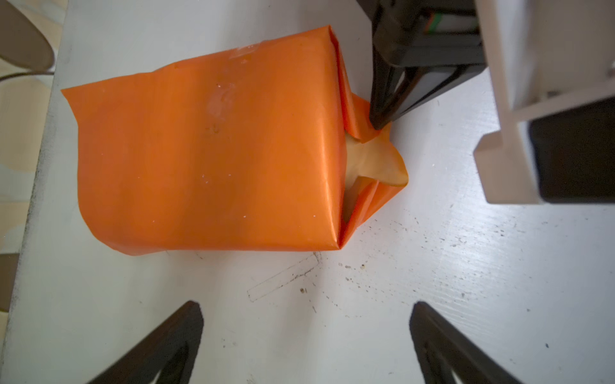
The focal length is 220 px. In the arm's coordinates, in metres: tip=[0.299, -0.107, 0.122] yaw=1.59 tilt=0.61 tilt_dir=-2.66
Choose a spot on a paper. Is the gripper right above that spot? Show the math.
Paper: at (206, 149)
Spot straight below the gripper: (340, 258)
Error right in the image ≈ -0.087 m
Error up in the image ≈ 0.086 m
Image right, in the arm's axes = (cos(yaw), sin(yaw)) = (cos(1.59), sin(1.59)) = (-0.019, 1.000)
Image up, in the arm's axes = (-sin(yaw), cos(yaw)) = (-1.000, -0.019)
Move = error right × image right + error up × image up = -0.087 × (-0.019, 1.000) + 0.086 × (-1.000, -0.019) = (-0.084, -0.089) m
Target = tip + move = (0.299, -0.107) + (-0.084, -0.089) = (0.215, -0.196) m
Length of the move = √((-0.084)² + (-0.089)²) = 0.122 m
Lined up (within 0.02 m)? 0.122 ≥ 0.02, so no
